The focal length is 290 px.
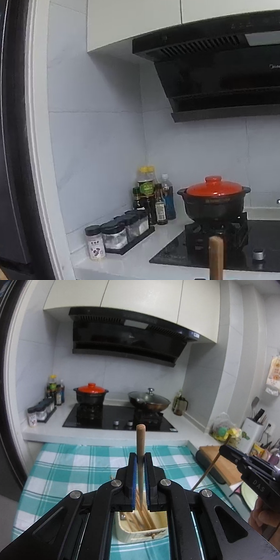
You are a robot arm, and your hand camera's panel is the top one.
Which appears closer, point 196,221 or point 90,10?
point 196,221

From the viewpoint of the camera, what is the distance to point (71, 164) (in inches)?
37.77

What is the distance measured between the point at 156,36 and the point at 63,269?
798mm

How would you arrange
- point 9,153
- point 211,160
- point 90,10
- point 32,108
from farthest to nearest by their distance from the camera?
point 211,160 → point 90,10 → point 9,153 → point 32,108

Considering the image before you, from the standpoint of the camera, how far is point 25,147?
859 mm

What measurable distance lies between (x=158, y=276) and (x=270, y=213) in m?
0.592

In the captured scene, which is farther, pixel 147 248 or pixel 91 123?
pixel 91 123

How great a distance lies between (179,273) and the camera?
0.734 metres

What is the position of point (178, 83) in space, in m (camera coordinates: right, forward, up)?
(0.141, 1.104, 0.217)

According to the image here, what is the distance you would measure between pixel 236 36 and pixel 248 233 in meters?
0.676

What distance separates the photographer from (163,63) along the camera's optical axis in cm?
108.1

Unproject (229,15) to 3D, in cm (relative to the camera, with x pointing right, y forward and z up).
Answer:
(23.8, 78.8, 38.5)

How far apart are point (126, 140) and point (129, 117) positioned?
10.4cm

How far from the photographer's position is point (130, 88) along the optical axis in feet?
4.289

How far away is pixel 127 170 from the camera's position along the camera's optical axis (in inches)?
48.37

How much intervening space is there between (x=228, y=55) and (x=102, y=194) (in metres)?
0.677

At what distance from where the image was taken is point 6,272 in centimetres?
104.3

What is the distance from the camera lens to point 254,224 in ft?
3.291

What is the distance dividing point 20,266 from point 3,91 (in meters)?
0.637

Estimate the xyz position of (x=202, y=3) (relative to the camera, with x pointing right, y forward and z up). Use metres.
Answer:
(0.164, 0.829, 0.435)

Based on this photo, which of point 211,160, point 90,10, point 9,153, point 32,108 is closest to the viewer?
point 32,108

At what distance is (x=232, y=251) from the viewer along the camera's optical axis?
0.801 meters

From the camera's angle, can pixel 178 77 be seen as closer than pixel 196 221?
No
